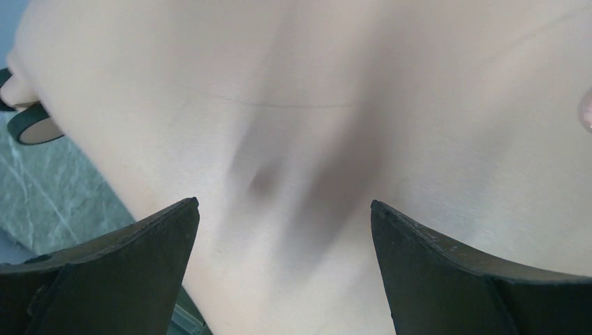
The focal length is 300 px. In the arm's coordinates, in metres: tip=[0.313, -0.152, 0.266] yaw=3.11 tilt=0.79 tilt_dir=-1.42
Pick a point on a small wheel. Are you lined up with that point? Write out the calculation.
Small wheel: at (33, 129)
Going straight down, the gripper lands at: (293, 193)
Offset right in the picture: about -0.228 m
Offset up in the picture: about 0.037 m
Picture right, in the arm's axes = (cos(yaw), sin(yaw)) = (cos(3.11), sin(3.11)) = (-1.000, 0.032)
Picture up, in the arm's axes = (-sin(yaw), cos(yaw)) = (-0.032, -1.000)
Move = offset right * picture right + offset up * picture up = -0.228 * (-1.000, 0.032) + 0.037 * (-0.032, -1.000) = (0.227, -0.044) m
Goal = tip + move = (0.313, -0.152) + (0.227, -0.044) = (0.540, -0.196) m
Distance to move = sqrt(0.227^2 + (-0.044)^2) = 0.231 m
Lined up (within 0.02 m)? 0.231 >= 0.02, so no
